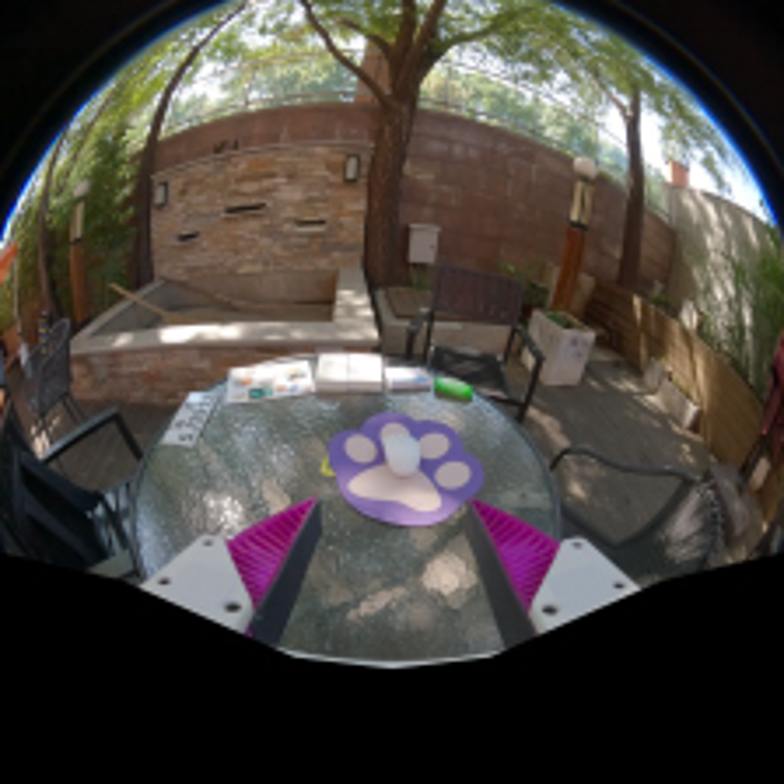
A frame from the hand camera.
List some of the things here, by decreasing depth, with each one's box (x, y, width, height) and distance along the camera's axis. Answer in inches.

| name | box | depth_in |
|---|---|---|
| white electrical box | [410, 224, 31, 42] | 121.3 |
| wall lantern | [343, 154, 17, 28] | 95.5 |
| lamp post | [550, 158, 48, 154] | 92.4 |
| white planter box | [522, 308, 73, 77] | 84.4 |
| wall lantern | [570, 158, 28, 70] | 68.8 |
| black metal chair | [406, 266, 140, 158] | 60.4 |
| green object | [434, 378, 38, 21] | 28.0 |
| purple paw-shaped mat | [329, 413, 154, 112] | 20.1 |

